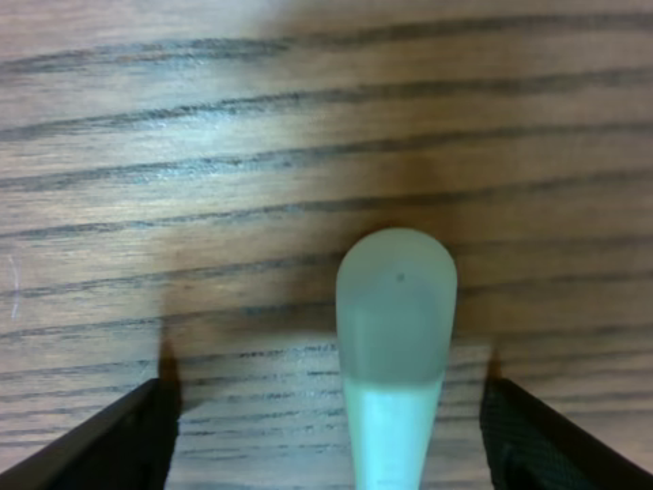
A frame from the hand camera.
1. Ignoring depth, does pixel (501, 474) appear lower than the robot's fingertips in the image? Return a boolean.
True
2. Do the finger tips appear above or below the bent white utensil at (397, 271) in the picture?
Below
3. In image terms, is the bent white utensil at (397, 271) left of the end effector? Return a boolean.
False
